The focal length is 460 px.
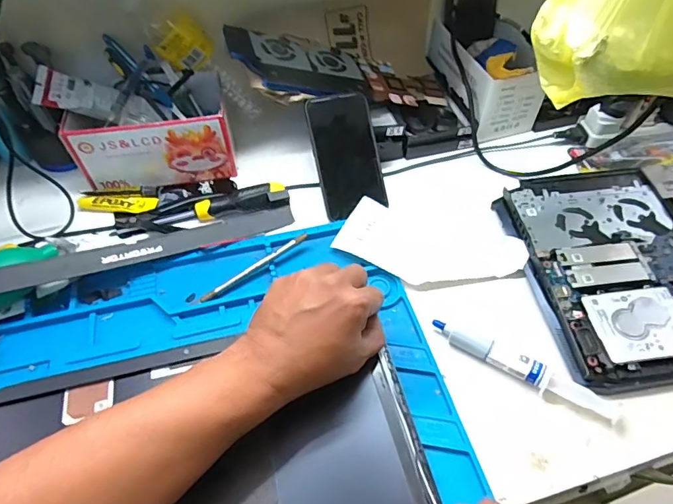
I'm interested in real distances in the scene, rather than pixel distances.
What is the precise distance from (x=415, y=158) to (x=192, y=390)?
42.3 centimetres

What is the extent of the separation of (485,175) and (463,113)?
243 millimetres

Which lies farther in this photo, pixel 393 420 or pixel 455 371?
pixel 455 371

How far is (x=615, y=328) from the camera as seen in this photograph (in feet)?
1.376

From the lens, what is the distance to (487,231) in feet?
1.718

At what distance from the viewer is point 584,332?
41.7cm

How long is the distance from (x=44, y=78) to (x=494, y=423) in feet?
1.918

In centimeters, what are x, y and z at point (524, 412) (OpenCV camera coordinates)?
(16.7, 14.2, 40.0)

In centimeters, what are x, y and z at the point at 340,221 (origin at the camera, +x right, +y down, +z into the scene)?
(0.5, -3.5, 52.6)

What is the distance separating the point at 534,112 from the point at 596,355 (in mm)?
362

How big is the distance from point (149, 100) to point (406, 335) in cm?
41.6

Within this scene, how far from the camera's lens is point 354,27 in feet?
2.027

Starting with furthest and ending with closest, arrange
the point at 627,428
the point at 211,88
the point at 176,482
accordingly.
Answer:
the point at 211,88
the point at 627,428
the point at 176,482

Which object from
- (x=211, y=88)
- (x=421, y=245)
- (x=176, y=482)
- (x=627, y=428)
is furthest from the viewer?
(x=211, y=88)

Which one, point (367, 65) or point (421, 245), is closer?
point (421, 245)

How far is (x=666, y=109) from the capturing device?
60.6 cm

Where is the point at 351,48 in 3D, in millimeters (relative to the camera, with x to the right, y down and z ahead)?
(21, -281, 631)

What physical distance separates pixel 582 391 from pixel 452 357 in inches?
4.53

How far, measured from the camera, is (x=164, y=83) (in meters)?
0.568

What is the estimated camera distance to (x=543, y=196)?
1.742ft

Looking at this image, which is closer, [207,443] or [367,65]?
[207,443]

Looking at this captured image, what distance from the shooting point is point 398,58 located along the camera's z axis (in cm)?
63.8

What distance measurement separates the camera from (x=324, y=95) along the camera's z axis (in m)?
0.545
